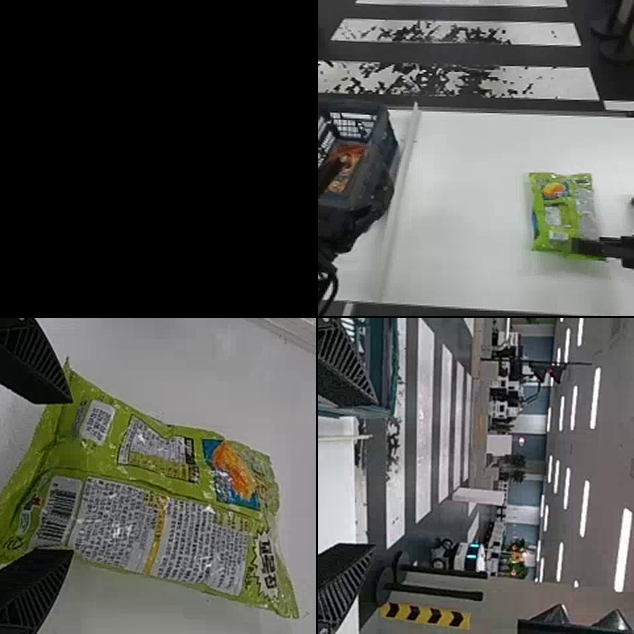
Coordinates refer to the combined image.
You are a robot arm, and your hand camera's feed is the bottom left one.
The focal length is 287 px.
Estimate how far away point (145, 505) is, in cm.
19.8
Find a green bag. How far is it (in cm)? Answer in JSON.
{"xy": [154, 503], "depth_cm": 20.2}
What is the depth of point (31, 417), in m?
0.258
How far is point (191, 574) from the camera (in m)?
0.200
